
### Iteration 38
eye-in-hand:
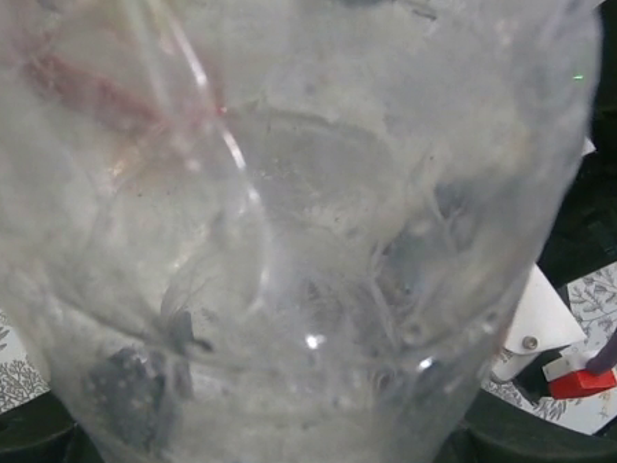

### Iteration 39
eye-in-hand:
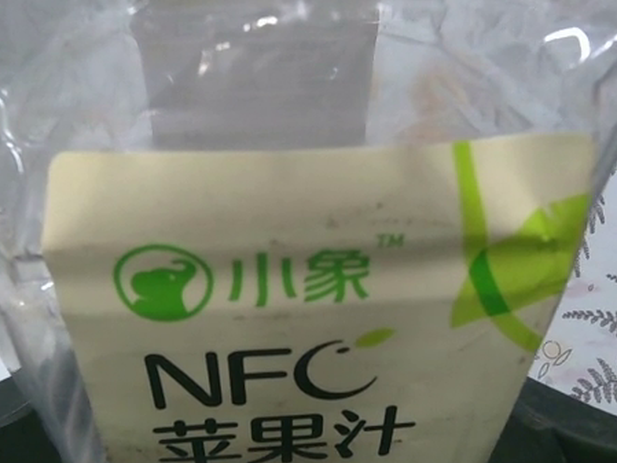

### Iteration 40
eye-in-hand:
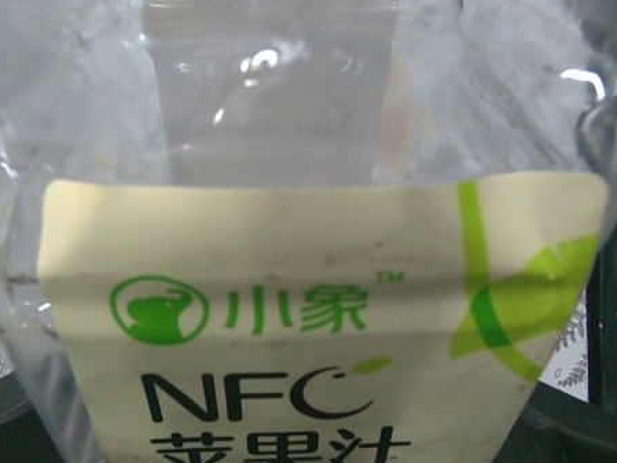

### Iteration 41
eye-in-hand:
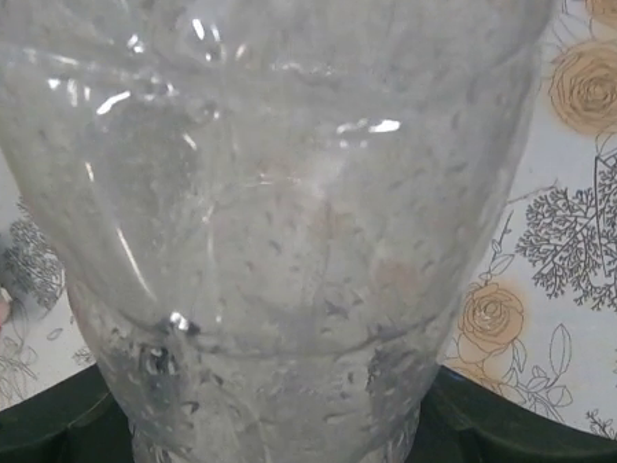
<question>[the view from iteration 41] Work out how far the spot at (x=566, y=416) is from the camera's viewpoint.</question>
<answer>21.9 centimeters</answer>
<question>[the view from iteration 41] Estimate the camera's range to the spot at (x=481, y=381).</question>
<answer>22.4 centimeters</answer>
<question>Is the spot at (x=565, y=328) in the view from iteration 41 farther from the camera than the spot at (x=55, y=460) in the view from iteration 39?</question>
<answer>yes</answer>
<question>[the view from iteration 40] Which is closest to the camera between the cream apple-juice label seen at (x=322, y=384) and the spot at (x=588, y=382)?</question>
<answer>the cream apple-juice label seen at (x=322, y=384)</answer>
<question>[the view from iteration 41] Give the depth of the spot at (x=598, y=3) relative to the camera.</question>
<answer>24.0 centimeters</answer>
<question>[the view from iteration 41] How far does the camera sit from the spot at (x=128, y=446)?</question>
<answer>9.1 centimeters</answer>
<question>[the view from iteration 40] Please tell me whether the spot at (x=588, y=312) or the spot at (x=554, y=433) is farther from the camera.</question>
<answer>the spot at (x=588, y=312)</answer>
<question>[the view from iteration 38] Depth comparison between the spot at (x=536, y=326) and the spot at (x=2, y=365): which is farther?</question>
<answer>the spot at (x=2, y=365)</answer>
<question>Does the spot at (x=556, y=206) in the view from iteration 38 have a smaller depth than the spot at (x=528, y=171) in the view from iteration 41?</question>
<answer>no</answer>
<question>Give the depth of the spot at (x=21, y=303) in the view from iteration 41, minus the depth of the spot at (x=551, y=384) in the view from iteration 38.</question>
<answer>3.4 centimeters</answer>
